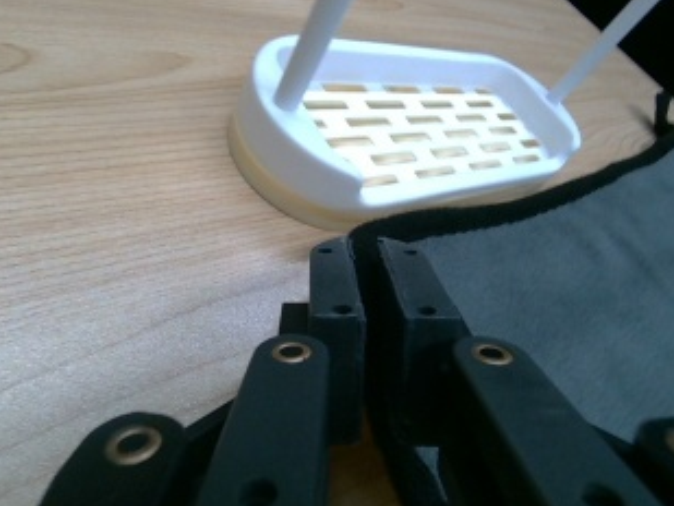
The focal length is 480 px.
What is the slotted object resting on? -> It is resting on a light wooden surface.
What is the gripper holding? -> The black edge of a grey cloth.
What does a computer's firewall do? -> It monitors network traffic and blocks connections that its rules don't allow.
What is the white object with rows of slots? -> It is a white plastic rack or tray with a slotted base and upright poles.
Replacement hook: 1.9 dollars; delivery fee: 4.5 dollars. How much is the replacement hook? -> The replacement hook costs 1.9 dollars.
What's the camera depth reading for the cloth at column 618, row 286? Roughly is fine. Tell me briefly. -> About 20 cm from the camera.
